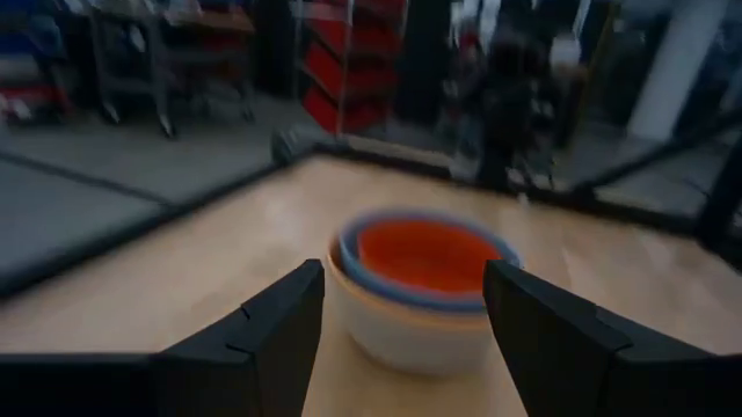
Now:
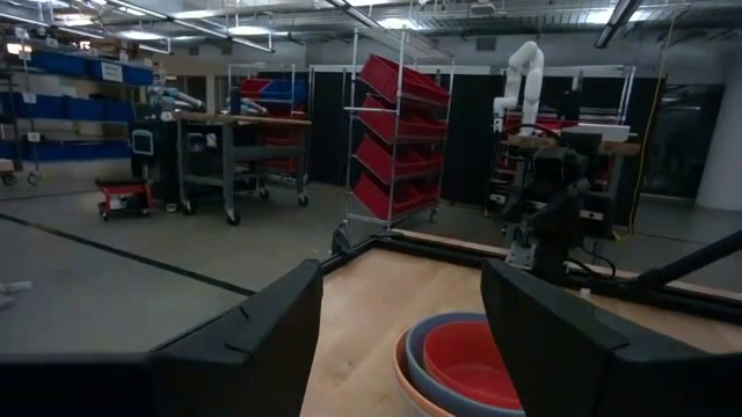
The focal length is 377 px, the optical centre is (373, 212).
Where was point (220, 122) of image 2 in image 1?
[145, 18]
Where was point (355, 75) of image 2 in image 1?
out of view
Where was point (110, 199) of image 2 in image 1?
[14, 105]
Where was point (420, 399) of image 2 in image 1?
[350, 287]
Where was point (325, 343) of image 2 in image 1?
[259, 244]
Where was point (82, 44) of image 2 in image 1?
out of view
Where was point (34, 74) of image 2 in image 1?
out of view
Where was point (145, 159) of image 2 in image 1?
[52, 57]
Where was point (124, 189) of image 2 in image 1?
[28, 91]
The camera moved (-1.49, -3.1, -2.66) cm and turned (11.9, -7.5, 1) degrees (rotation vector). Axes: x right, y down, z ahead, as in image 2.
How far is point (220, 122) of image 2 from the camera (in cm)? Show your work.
In image 1: (145, 18)
Lens distortion: small
Without the rotation = (145, 18) rotated by (-11.9, 7.5, -1) degrees = (219, 120)
Shift in y = 120 − 122 = -2 px, too small to triangulate
Depth ≈ 325.4 cm
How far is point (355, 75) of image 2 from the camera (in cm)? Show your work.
In image 1: out of view, so can't triangulate
Depth ≈ 312.1 cm
